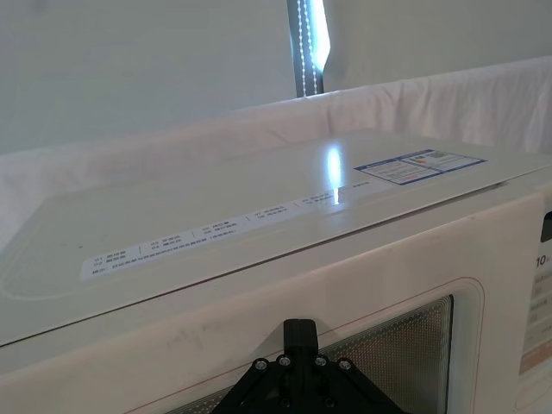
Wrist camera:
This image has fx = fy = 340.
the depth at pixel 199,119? Looks like 454 mm.
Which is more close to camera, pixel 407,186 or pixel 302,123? Pixel 407,186 is closest.
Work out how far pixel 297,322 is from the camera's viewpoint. Somewhere near 170 mm.
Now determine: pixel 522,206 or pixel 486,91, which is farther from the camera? It's pixel 486,91.
